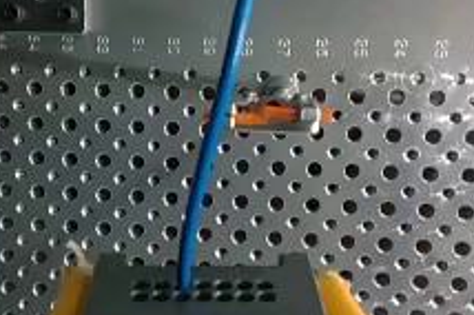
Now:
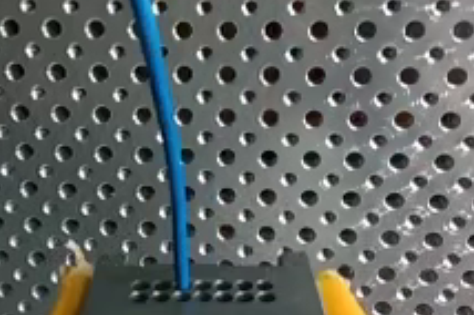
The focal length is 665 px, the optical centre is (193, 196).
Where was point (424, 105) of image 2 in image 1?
out of view
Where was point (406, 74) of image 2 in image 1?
out of view
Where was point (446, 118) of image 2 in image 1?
out of view
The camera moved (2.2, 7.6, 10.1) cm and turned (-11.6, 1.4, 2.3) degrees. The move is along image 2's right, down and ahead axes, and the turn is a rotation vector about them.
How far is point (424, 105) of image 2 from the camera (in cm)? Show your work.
Match in image 1: out of view, so can't triangulate
Depth by eye ≈ 30.1 cm
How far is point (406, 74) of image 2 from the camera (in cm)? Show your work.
Match in image 1: out of view, so can't triangulate
Depth by eye ≈ 30.0 cm
